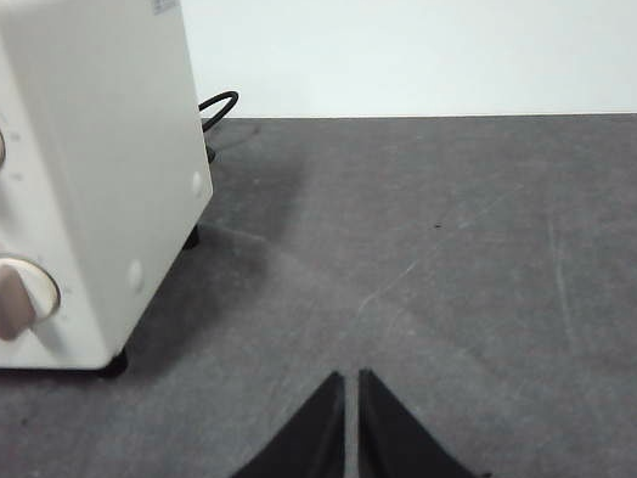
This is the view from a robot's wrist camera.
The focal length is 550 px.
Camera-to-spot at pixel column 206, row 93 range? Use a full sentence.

From the viewpoint of this photo, the spot at pixel column 206, row 93 is 70.2 cm away.

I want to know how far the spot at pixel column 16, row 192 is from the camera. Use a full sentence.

In camera coordinates, the spot at pixel column 16, row 192 has a depth of 23.6 cm.

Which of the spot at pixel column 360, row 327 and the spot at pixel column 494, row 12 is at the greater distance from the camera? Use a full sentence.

Depth comparison of the spot at pixel column 360, row 327 and the spot at pixel column 494, row 12: the farther is the spot at pixel column 494, row 12.

